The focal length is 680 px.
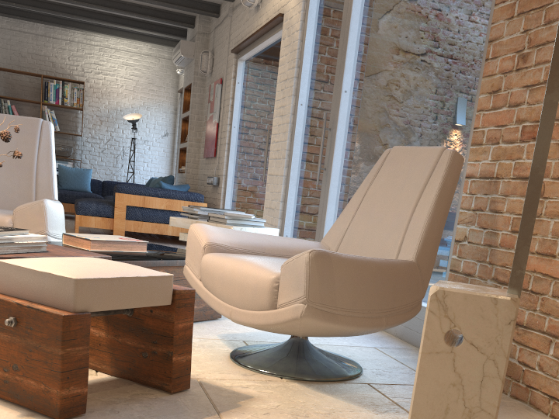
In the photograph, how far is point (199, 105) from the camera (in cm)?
1027

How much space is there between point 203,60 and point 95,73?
3.49 meters

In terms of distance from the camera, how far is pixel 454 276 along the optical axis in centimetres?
325

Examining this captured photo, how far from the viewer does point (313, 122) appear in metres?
5.85

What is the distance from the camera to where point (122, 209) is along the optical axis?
811 cm

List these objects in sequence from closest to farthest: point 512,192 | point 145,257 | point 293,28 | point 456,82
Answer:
point 512,192 < point 145,257 < point 456,82 < point 293,28

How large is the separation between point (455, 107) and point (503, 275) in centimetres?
112

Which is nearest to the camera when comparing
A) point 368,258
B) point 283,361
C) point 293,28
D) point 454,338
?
point 454,338

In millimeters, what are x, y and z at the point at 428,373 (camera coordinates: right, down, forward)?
(389, 419, 1708)

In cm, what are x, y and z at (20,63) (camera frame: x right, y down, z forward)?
(-427, -233, 1220)

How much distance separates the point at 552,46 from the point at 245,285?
1.53m

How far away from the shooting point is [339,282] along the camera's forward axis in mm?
2343

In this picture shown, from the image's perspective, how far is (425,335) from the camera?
5.62 feet

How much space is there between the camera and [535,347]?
2.60m

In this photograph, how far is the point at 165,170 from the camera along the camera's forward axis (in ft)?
42.4

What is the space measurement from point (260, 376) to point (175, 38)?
10.3 meters

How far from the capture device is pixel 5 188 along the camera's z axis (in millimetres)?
4415

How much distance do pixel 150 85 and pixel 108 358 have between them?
1086cm

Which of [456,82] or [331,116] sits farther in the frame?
[331,116]

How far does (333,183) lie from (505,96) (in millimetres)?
2157

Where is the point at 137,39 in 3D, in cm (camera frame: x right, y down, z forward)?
(-230, -266, 1199)

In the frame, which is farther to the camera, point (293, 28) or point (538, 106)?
point (293, 28)

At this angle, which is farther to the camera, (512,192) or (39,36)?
(39,36)
